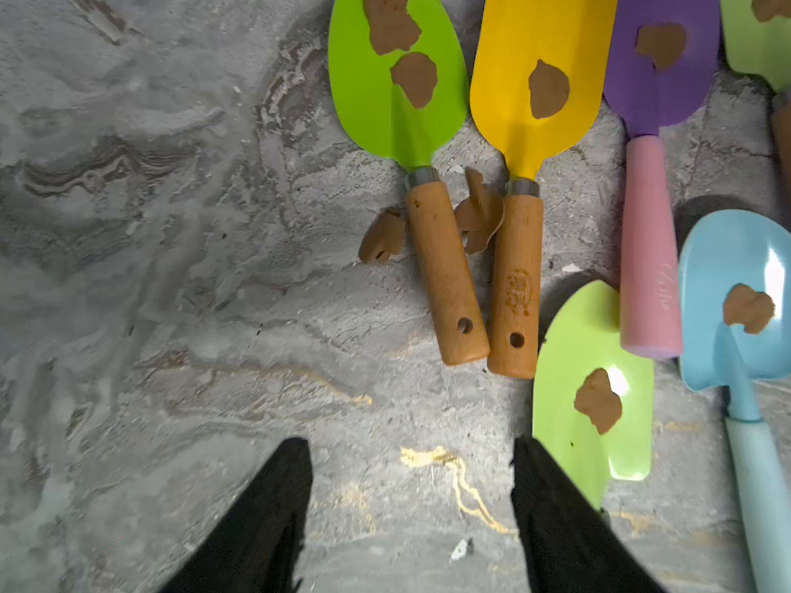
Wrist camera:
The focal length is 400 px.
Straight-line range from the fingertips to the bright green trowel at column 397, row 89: 171 mm.
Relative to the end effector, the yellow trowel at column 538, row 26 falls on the right.
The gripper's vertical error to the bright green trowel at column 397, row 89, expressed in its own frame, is 60 mm up.
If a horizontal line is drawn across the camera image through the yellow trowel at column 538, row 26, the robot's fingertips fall below it.
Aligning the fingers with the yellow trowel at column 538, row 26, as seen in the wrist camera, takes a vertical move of 87 mm up.
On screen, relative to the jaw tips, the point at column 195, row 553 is lower.
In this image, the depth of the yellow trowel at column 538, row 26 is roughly 207 mm.
